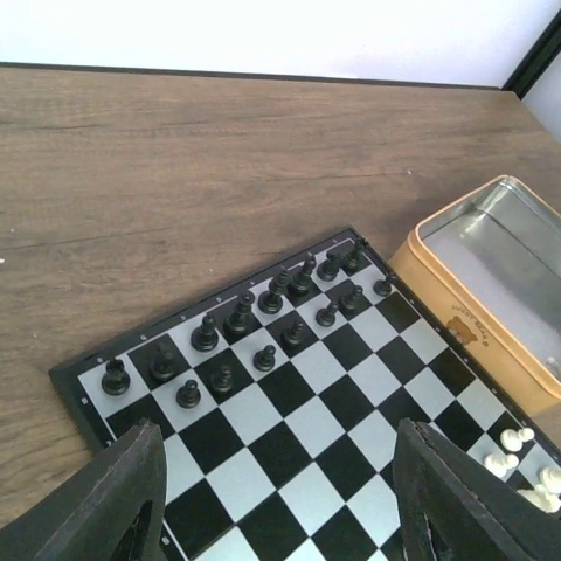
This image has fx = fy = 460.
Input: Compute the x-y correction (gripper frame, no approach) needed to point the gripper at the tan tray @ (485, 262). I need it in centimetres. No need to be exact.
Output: 21 to the right, 11 down
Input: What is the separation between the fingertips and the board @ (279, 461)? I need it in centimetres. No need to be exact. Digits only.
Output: 21
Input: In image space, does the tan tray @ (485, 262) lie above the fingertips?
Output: yes
